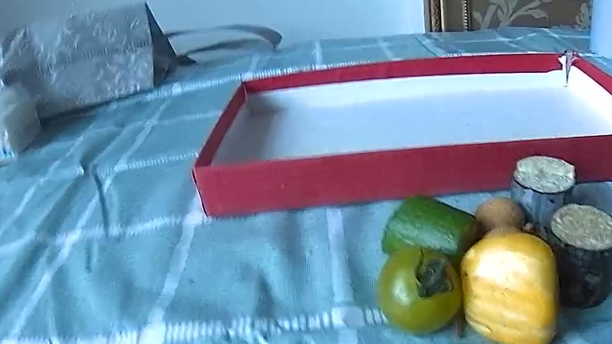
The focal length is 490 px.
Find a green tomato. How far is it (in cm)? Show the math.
Location: (417, 290)
Edges: (419, 248), (419, 333)
Apparent span = 333 - 248 = 85 px
True span ≈ 3.3 cm
Distance = focal length · true span / apparent span = 490 · 3.3 / 85 = 19.0 cm
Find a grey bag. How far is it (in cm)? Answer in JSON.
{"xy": [83, 60], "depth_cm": 52.0}
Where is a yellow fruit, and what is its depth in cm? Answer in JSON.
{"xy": [510, 281], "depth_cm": 17.3}
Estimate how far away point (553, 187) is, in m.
0.229
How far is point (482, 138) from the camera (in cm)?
34.3
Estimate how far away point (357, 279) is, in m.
0.226
